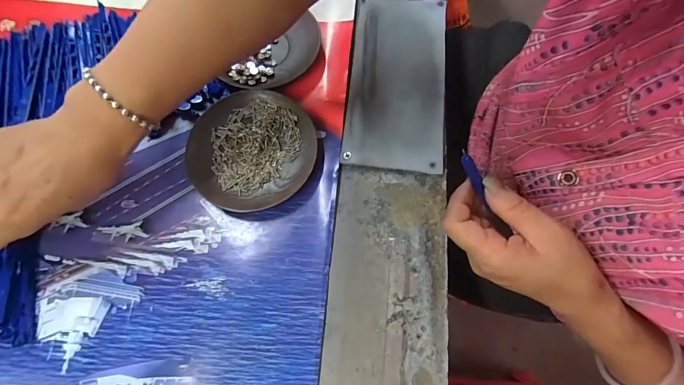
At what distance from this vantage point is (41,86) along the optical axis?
1.013ft

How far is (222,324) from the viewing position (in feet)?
0.901

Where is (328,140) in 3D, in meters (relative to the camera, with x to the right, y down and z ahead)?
(-0.013, -0.049, 0.325)

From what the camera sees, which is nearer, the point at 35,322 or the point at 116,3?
the point at 35,322

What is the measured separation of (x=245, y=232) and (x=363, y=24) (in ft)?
0.808

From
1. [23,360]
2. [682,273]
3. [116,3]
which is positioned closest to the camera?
[682,273]

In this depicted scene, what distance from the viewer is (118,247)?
29.6cm

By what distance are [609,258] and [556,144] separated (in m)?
0.093

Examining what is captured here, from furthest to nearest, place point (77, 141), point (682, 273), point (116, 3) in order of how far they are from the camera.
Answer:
point (116, 3), point (77, 141), point (682, 273)

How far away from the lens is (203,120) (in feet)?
1.066

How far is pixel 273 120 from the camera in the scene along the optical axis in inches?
12.75

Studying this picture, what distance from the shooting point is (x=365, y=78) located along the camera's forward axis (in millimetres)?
342

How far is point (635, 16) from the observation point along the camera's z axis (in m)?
0.187

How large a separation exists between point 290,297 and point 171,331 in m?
0.098

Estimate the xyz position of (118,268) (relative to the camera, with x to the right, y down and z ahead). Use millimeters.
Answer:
(-190, 65, 291)

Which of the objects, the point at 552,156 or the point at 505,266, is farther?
the point at 552,156

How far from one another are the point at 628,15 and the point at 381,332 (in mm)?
259

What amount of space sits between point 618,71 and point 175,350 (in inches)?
14.58

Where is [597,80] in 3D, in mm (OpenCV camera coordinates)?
(167, -73, 223)

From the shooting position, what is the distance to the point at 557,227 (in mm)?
237

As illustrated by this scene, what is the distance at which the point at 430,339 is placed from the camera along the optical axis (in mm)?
272

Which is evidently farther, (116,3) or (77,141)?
(116,3)

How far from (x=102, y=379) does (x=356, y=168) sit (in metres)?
0.266
